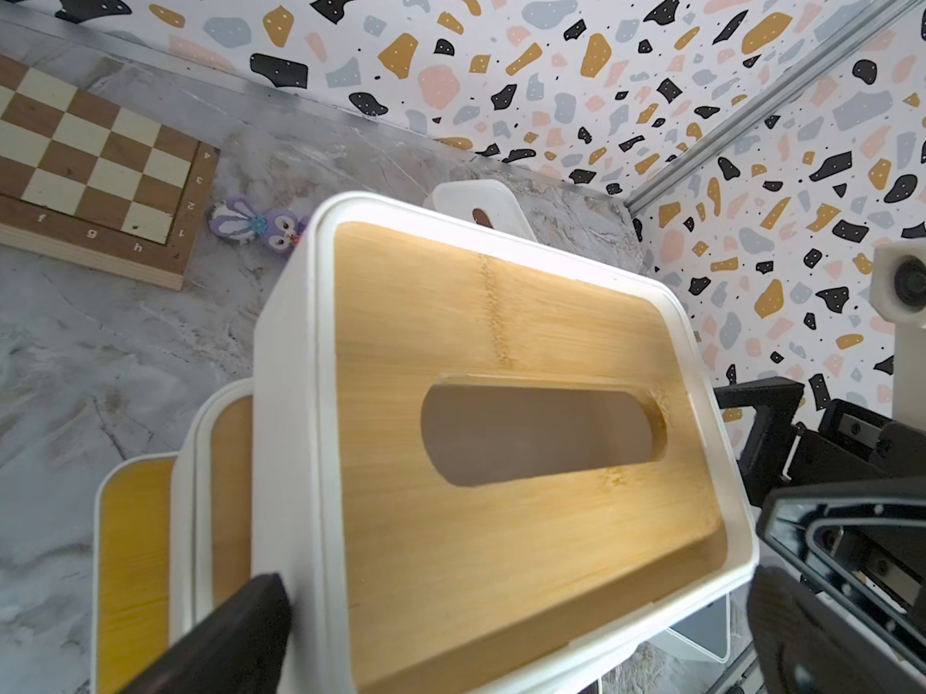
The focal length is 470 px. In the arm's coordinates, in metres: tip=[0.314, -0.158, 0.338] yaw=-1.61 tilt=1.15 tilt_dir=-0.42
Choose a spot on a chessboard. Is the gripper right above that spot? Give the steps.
Chessboard: at (3, 155)
Spot straight below the gripper: (453, 601)
Gap right in the image: about -0.202 m
Gap up in the image: about 0.244 m
Image right, in the arm's axes = (cos(yaw), sin(yaw)) = (cos(-1.61), sin(-1.61)) = (-0.039, -0.999)
Image up, in the arm's axes = (-sin(yaw), cos(yaw)) = (0.999, -0.039)
Move = gap right * image right + gap up * image up = -0.202 * (-0.039, -0.999) + 0.244 * (0.999, -0.039) = (0.252, 0.192) m
Goal = tip + move = (0.314, -0.158) + (0.252, 0.192) = (0.566, 0.034) m
Distance to move = sqrt(0.252^2 + 0.192^2) = 0.317 m
Lined up (within 0.02 m)? 0.317 >= 0.02, so no
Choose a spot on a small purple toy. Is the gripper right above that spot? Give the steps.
Small purple toy: at (238, 224)
Spot straight below the gripper: (453, 601)
Gap right in the image: about -0.070 m
Gap up in the image: about 0.272 m
Image right, in the arm's axes = (cos(yaw), sin(yaw)) = (cos(-1.61), sin(-1.61)) = (-0.039, -0.999)
Image up, in the arm's axes = (-sin(yaw), cos(yaw)) = (0.999, -0.039)
Move = gap right * image right + gap up * image up = -0.070 * (-0.039, -0.999) + 0.272 * (0.999, -0.039) = (0.274, 0.059) m
Goal = tip + move = (0.314, -0.158) + (0.274, 0.059) = (0.588, -0.099) m
Distance to move = sqrt(0.274^2 + 0.059^2) = 0.280 m
Lined up (within 0.02 m)? 0.280 >= 0.02, so no
